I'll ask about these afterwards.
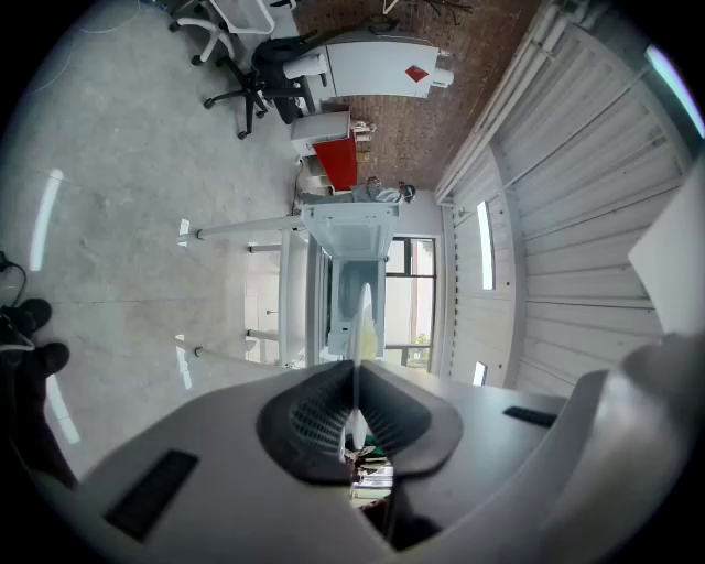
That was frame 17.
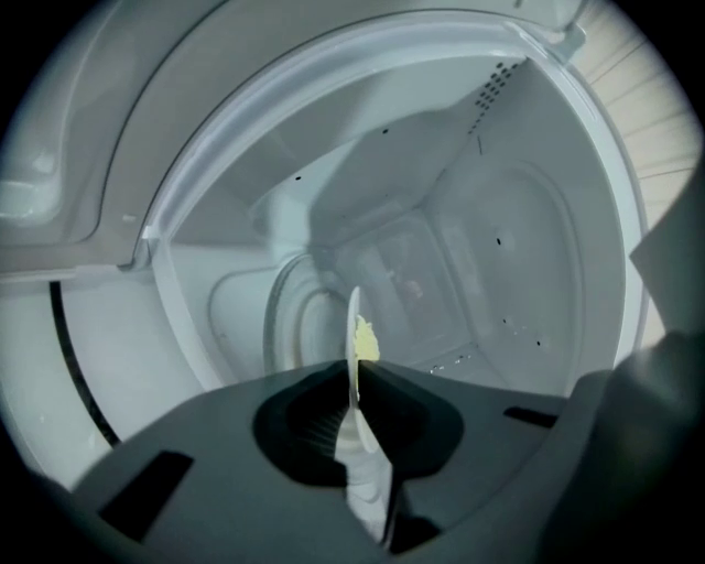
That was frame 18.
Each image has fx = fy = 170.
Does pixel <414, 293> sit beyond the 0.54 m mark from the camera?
No
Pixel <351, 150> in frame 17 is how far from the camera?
Roughly 1.7 m
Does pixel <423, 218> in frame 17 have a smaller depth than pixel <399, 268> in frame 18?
No
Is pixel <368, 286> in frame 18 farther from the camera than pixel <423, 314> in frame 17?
No
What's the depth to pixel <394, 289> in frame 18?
Roughly 0.3 m
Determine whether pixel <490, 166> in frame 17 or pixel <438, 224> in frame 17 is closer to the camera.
Pixel <490, 166> in frame 17
